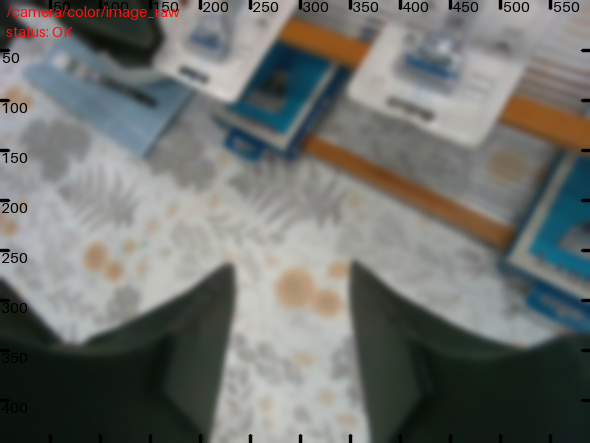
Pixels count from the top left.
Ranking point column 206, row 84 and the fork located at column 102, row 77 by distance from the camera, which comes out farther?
fork located at column 102, row 77

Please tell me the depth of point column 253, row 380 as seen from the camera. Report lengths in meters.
0.402

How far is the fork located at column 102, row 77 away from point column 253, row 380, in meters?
0.497

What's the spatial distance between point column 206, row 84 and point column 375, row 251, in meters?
0.239

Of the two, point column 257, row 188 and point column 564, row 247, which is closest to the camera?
point column 564, row 247

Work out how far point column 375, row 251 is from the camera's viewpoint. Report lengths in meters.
0.398

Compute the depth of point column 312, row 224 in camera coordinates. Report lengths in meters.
0.425

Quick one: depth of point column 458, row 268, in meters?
0.372

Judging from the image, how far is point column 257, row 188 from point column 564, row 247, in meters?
0.320

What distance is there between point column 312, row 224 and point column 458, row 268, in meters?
0.164

